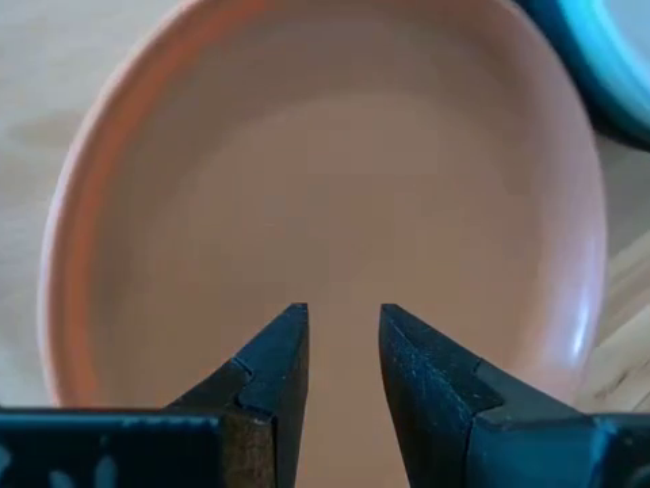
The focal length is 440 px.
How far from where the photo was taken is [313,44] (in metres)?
0.139

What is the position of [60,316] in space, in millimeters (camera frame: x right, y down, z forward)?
(-67, 18, 107)

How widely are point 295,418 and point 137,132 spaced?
8.5 cm

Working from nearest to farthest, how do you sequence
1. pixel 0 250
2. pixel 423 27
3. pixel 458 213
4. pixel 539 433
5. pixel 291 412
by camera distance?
pixel 539 433, pixel 291 412, pixel 0 250, pixel 423 27, pixel 458 213

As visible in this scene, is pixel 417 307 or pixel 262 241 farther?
pixel 417 307

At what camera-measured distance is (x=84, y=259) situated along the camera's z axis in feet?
0.371

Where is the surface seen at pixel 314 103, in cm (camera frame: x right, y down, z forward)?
(-0.4, -4.7, 14.6)

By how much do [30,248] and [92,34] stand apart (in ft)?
0.213

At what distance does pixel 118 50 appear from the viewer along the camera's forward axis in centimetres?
12.7

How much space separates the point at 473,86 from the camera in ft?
0.525

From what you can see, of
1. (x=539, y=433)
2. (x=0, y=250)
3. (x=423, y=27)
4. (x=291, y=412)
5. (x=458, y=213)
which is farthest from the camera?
(x=458, y=213)

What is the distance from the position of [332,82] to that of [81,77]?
7.7cm

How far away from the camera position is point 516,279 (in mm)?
185

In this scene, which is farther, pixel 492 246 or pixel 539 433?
pixel 492 246

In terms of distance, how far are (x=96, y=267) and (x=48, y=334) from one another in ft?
0.068

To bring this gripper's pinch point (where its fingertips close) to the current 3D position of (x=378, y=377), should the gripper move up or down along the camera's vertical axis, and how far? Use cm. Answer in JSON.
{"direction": "down", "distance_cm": 3.2}

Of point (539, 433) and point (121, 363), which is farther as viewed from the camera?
point (121, 363)

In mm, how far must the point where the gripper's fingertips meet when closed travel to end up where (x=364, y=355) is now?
62

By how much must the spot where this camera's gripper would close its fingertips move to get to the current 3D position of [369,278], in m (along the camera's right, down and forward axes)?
(0.010, -0.007, 0.055)

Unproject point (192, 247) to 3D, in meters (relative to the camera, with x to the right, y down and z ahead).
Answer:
(-0.041, 0.001, 0.134)

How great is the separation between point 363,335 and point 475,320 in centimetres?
5.1

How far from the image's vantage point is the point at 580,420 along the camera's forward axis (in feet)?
0.137

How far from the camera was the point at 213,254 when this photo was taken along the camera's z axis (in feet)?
0.453

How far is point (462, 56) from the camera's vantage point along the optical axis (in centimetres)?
15.4

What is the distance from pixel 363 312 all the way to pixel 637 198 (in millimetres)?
156

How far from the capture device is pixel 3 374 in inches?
4.88

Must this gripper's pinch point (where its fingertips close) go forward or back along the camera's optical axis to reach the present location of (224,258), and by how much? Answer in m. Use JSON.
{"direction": "forward", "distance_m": 0.030}
